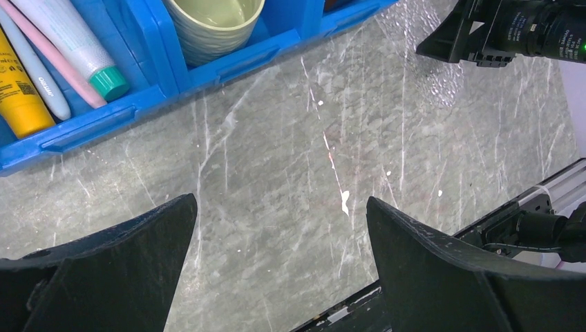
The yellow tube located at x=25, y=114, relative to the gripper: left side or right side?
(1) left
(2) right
(1) left
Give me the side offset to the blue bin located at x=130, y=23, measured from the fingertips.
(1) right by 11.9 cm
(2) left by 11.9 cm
(2) left by 11.9 cm
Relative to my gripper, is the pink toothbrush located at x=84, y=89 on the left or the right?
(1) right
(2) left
(2) left
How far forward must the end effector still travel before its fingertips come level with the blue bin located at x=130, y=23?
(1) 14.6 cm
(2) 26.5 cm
(1) 14.6 cm
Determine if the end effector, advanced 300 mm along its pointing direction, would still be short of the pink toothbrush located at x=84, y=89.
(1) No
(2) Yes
(1) No
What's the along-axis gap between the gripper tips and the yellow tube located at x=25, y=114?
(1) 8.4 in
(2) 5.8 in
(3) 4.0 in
(3) 4.0 in
